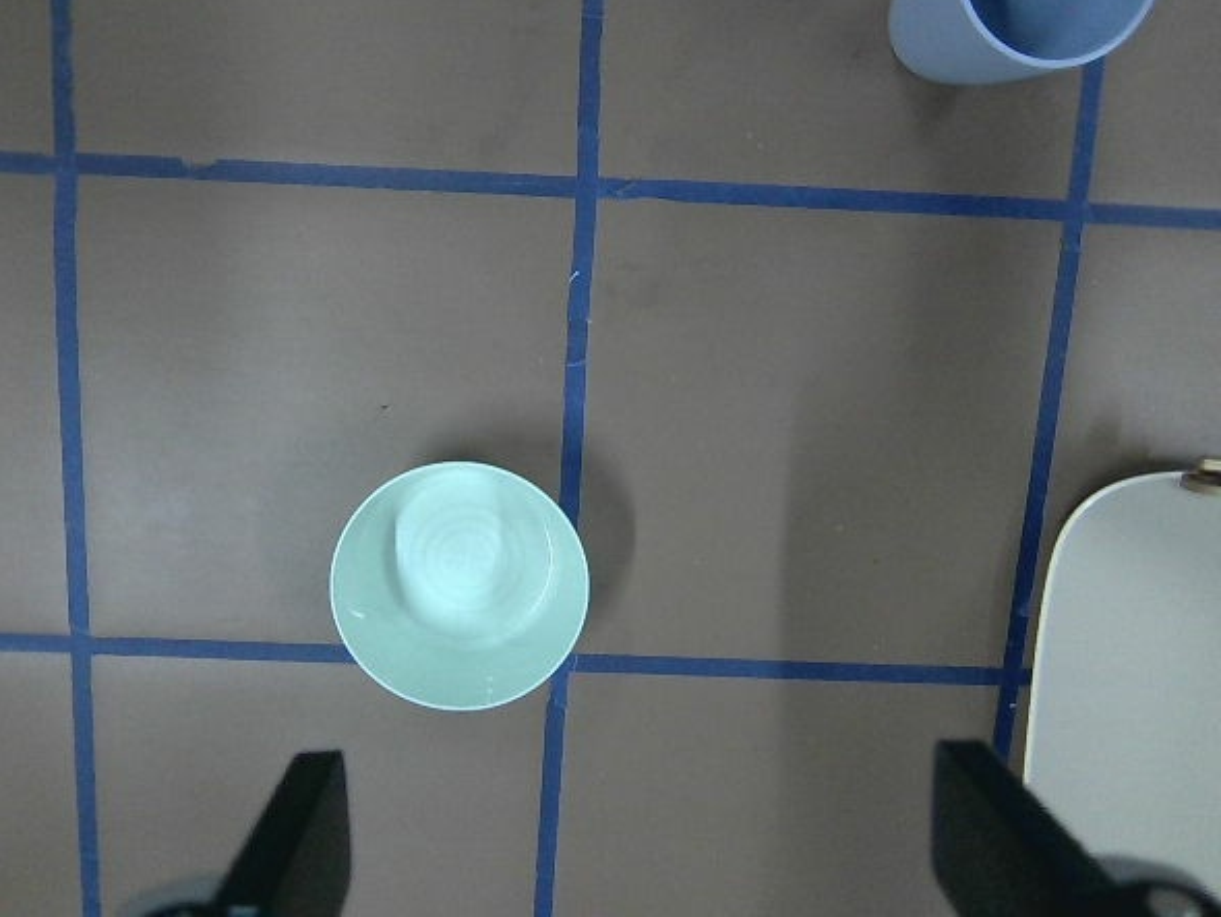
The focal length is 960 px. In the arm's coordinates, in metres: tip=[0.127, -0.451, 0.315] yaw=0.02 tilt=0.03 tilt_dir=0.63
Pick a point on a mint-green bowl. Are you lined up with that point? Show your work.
Mint-green bowl: pixel (458, 586)
Where the gripper would land: (575, 474)
Error right in the picture ≈ -0.061 m
Error up in the picture ≈ -0.057 m
Picture right, in the arm's axes = (cos(yaw), sin(yaw)) = (cos(0.02), sin(0.02)) = (1.000, 0.020)
Picture up, in the arm's axes = (-sin(yaw), cos(yaw)) = (-0.020, 1.000)
Move = error right × picture right + error up × picture up = -0.061 × (1.000, 0.020) + (-0.057) × (-0.020, 1.000) = (-0.060, -0.058) m
New position = tip + move = (0.127, -0.451) + (-0.060, -0.058) = (0.067, -0.509) m
Length of the move = √((-0.060)² + (-0.058)²) = 0.083 m
Lined up (within 0.02 m)? 0.083 ≥ 0.02, so no
